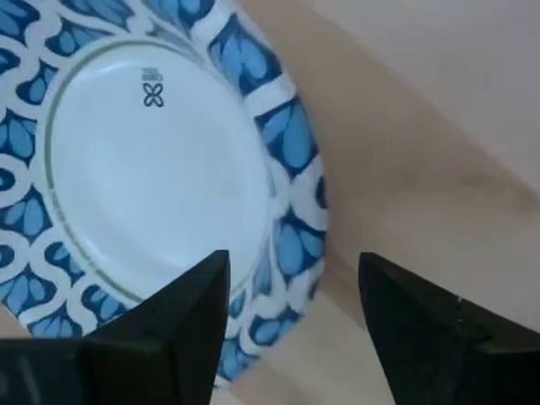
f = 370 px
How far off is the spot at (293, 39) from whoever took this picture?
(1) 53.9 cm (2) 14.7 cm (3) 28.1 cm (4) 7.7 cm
2
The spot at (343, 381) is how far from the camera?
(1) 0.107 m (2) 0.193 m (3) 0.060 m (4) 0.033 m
2
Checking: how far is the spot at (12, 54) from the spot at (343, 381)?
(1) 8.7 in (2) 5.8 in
1
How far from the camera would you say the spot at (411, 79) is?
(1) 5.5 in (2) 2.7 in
1
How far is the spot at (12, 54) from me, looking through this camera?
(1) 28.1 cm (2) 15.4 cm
2
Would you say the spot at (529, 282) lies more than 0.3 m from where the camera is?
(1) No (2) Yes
1
